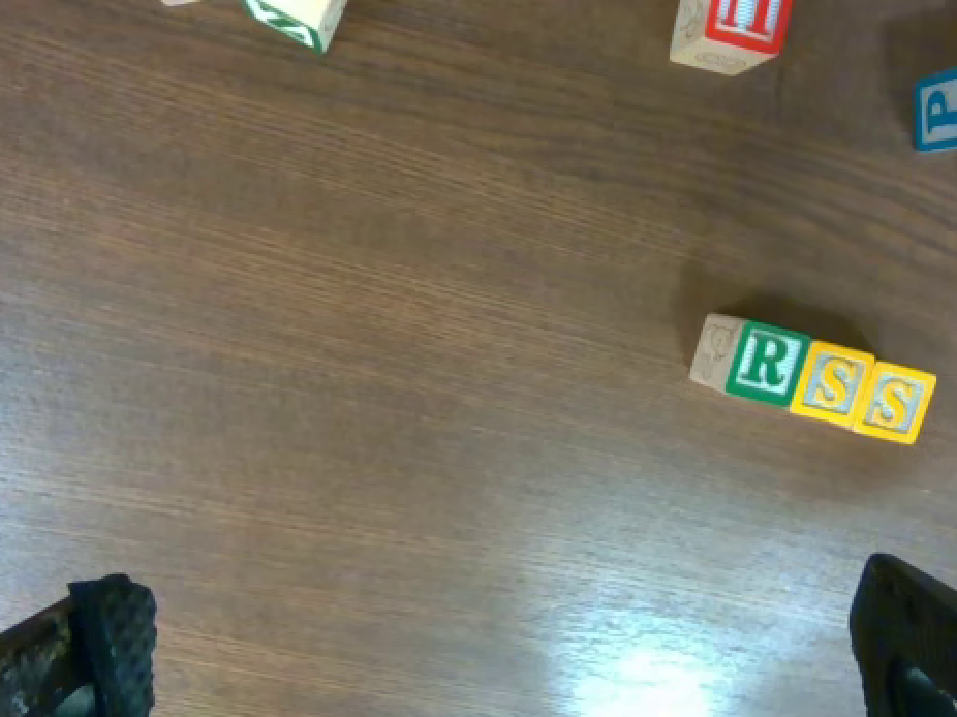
please estimate depth for the yellow cube located at (891, 406)
Tell me briefly.
=> Estimated at 272 mm.
Left or right: where is the yellow cube located at (891, 406) relative to the jaws? Tell me briefly.
=> Confirmed: right.
